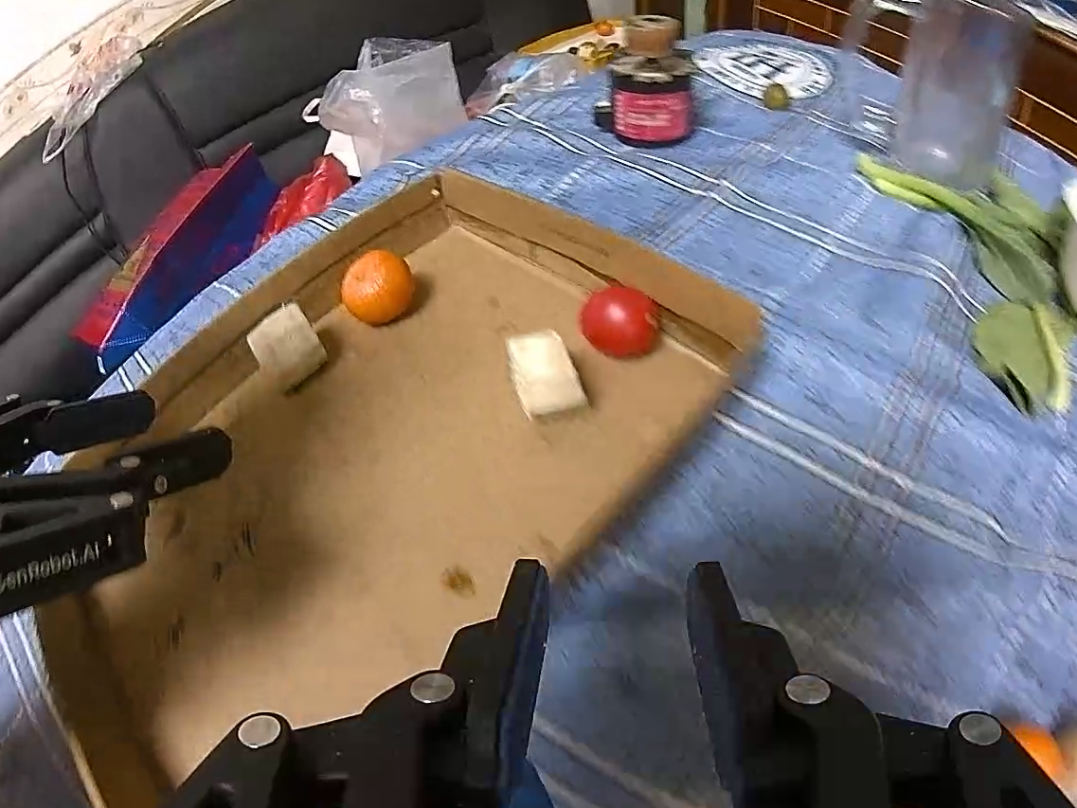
> If the photo is rotated 180 degrees, on which side of the small orange fruit at pixel [376, 283] does the red tomato at pixel [619, 317] appear, right or left?
Left.
> If a crop box centered on the small orange fruit at pixel [376, 283] were slid until it was centered on the red tomato at pixel [619, 317], would it slide left or right?
Right.
